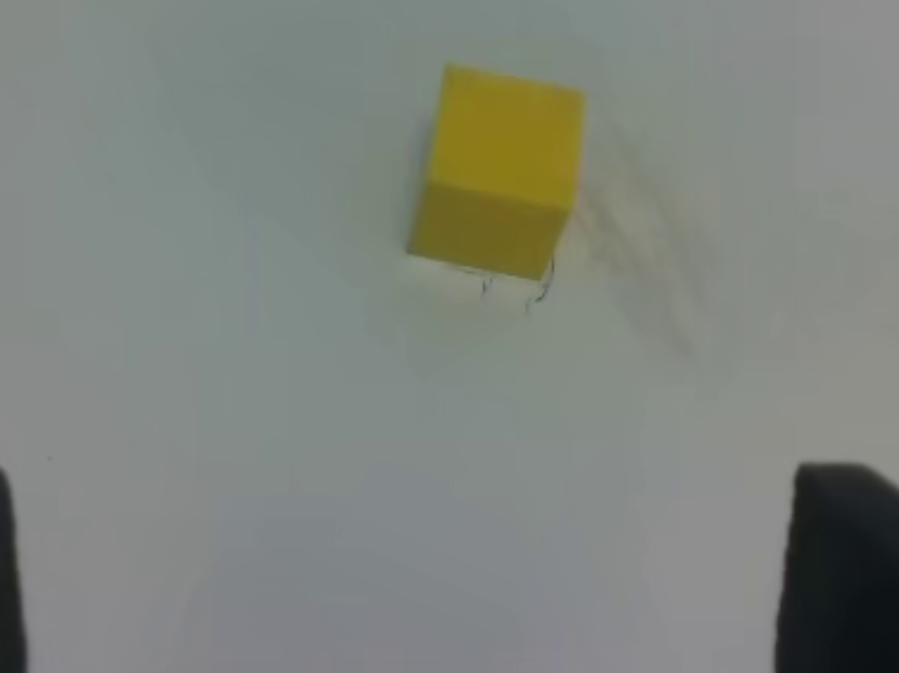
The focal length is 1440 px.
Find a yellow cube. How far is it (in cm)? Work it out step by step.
Position in the image: (498, 193)
Edge pixels: (483, 267), (521, 78)
Apparent size = sqrt((521 - 483)**2 + (267 - 78)**2) = 193 px
Physical size ~ 5.2 cm
Depth = focal length * physical size / apparent size = 1440 * 5.2 / 193 = 38.8 cm
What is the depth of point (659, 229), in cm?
41.1
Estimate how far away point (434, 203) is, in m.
0.370
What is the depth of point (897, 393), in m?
0.392
